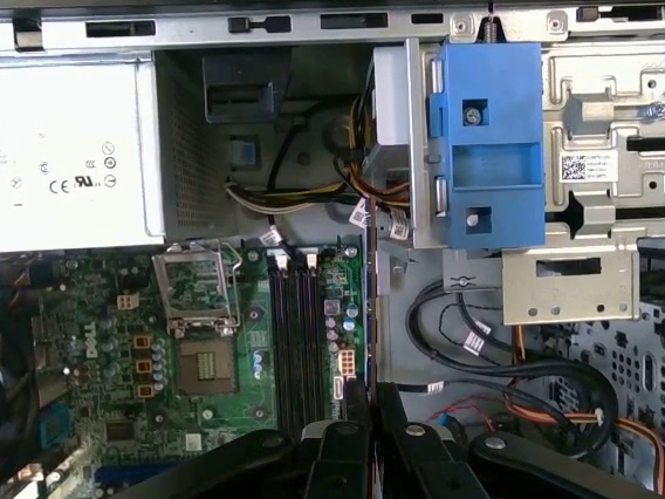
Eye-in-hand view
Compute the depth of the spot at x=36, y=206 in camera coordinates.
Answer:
I'd say 19.5 cm.
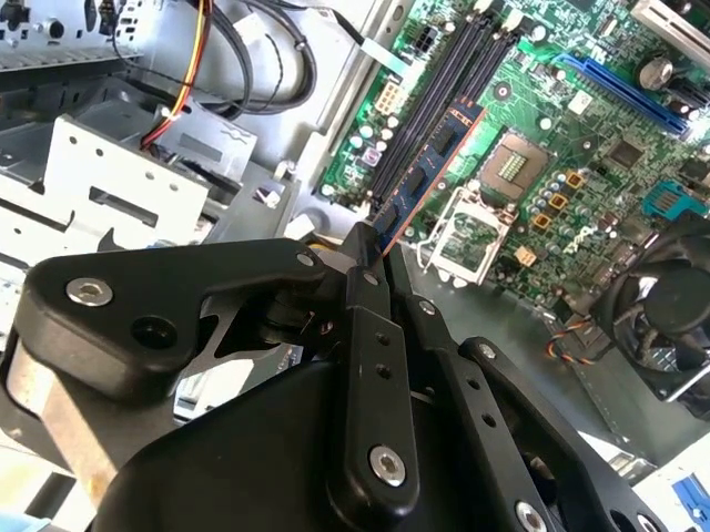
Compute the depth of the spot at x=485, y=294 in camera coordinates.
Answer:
I'd say 36.0 cm.
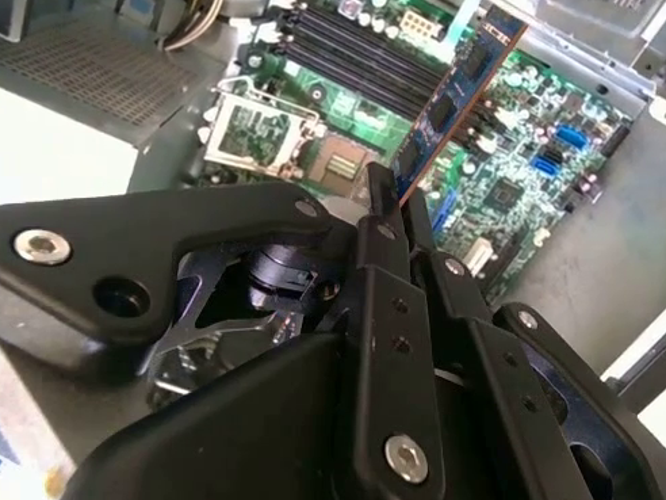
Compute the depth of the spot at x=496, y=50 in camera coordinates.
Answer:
I'd say 13.3 cm.
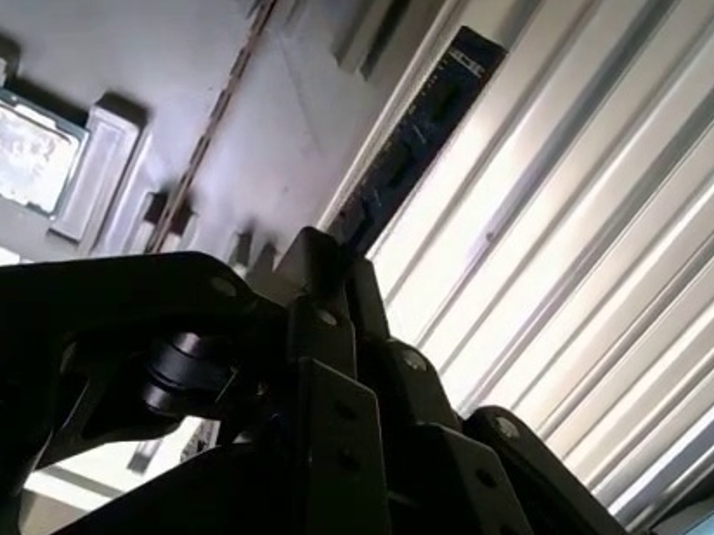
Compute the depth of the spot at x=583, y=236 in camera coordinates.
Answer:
I'd say 27.9 cm.
